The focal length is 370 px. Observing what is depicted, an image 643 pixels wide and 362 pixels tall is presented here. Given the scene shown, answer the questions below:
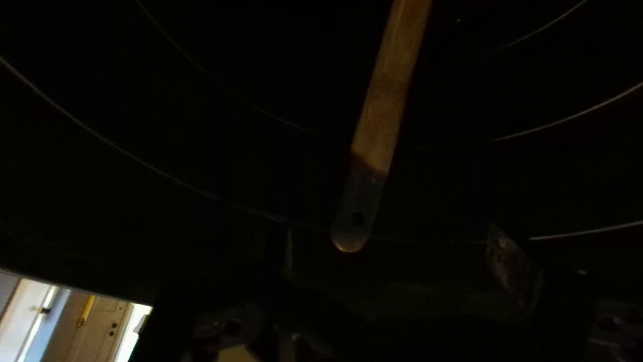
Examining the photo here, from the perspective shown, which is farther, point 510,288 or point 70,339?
point 70,339

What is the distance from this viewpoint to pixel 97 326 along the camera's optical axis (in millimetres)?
3075

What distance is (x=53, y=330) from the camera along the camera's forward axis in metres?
2.81

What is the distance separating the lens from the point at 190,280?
107 millimetres

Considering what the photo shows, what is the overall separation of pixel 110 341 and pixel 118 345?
7.0 centimetres

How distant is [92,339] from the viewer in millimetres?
3026

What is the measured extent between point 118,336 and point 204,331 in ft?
12.25

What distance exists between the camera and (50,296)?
9.727 ft

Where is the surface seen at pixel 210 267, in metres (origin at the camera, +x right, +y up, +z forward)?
(-0.046, -0.034, 0.150)

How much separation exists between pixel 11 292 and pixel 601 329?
11.699ft

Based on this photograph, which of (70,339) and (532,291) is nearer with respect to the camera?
(532,291)

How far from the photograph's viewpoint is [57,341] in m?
2.83

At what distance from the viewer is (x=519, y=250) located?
0.14m

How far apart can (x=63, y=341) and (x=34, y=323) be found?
10.33 inches

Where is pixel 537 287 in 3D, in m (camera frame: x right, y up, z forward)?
(0.072, -0.035, 0.125)

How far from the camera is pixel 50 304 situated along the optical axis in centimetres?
294.2

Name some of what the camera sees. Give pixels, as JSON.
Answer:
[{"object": "wooden spoon", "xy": [384, 108]}]

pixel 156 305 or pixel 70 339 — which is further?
pixel 70 339
